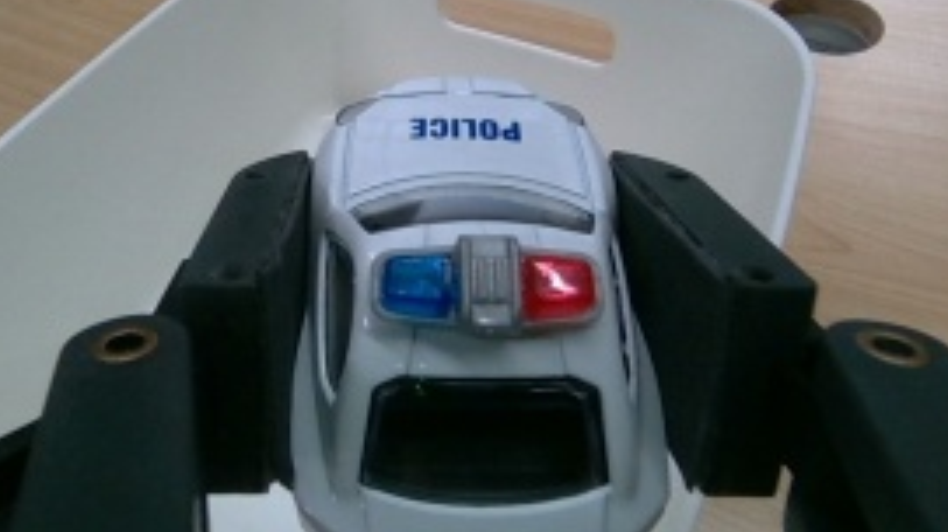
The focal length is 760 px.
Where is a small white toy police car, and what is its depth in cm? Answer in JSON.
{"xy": [480, 446], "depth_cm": 7.5}
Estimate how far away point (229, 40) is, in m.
0.287
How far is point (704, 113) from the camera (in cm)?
25.7
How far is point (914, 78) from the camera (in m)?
0.327
